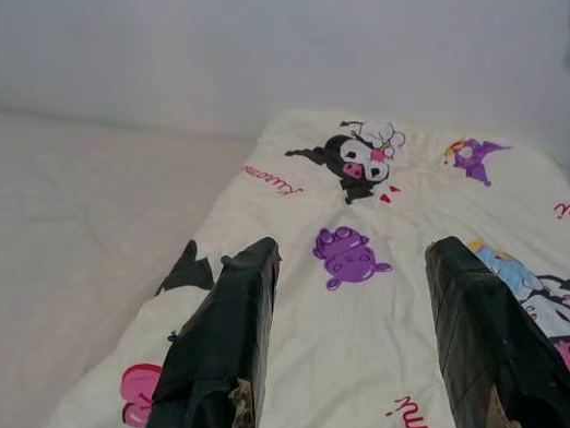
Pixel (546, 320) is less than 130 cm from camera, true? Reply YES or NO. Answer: YES
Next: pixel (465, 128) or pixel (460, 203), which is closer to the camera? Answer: Pixel (460, 203)
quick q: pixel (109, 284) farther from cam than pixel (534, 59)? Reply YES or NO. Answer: NO
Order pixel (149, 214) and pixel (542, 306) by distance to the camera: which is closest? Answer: Pixel (542, 306)
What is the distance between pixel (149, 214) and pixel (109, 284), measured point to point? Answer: 17.6 cm
